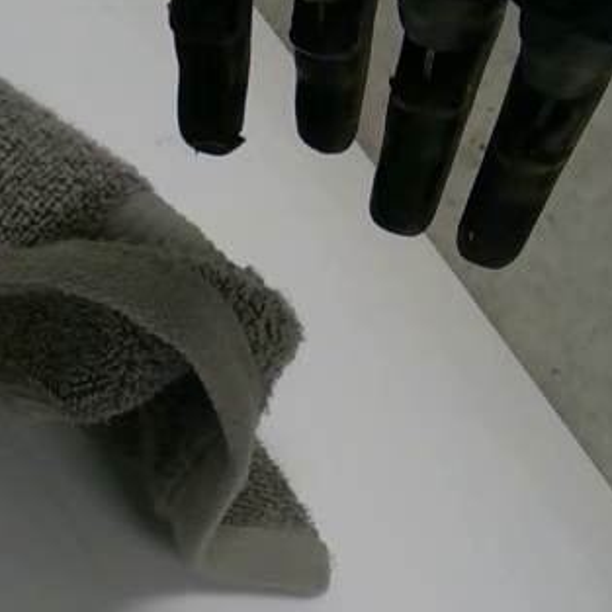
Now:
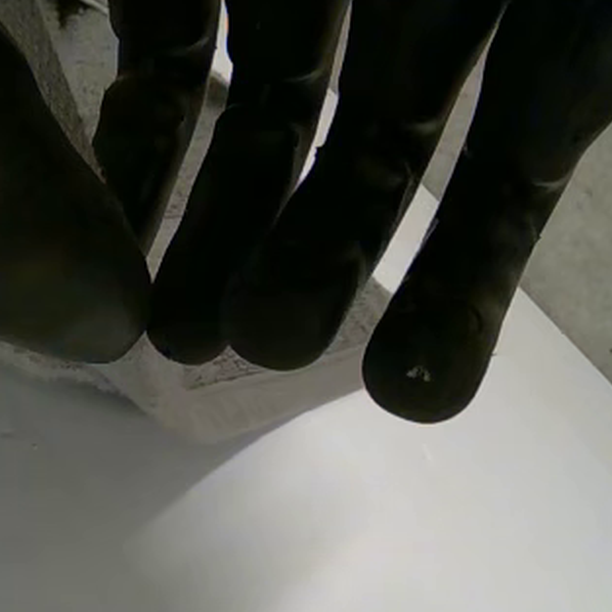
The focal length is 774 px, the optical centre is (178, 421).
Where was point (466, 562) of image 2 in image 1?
[408, 580]
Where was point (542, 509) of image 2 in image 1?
[479, 529]
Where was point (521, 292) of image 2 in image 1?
[475, 306]
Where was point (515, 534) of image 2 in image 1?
[453, 554]
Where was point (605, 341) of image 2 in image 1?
[548, 362]
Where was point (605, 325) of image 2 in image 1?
[550, 347]
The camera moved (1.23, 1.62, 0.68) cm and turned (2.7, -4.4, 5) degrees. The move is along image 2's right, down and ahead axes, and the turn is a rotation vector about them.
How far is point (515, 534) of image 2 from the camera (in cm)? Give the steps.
Same point in image 1: (453, 554)
Lens distortion: small
With the camera's turn undone = (453, 554) rotated by (-2.7, 4.4, -5) degrees = (537, 568)
Shift in y = 568 - 534 = 34 px
Pixels from centre = 568 - 421 = 147 px
Depth = (focal length * move down - pixels from centre * move ahead) / shift = (774 * 1.62 - 147 * 0.68) / 34 = (1253.88 - 99.96) / 34 = 1153.92 / 34 = 33.9 cm
